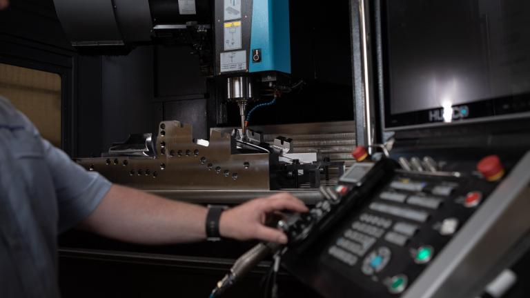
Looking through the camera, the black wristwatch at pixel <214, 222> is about 4 ft away.
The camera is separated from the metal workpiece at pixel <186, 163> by 6 ft.
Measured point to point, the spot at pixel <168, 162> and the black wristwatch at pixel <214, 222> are 2 ft apart.
